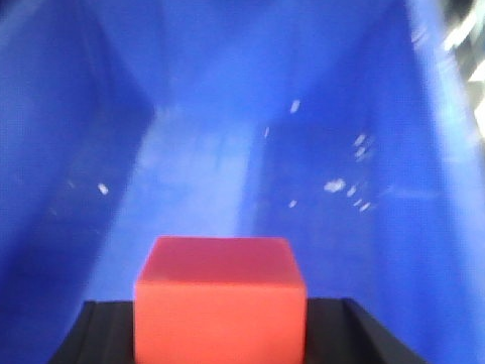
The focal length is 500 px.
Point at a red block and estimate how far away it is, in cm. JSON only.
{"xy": [220, 338], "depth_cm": 9.9}
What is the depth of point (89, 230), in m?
0.470
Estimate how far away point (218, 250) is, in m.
0.113
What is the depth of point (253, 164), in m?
0.529
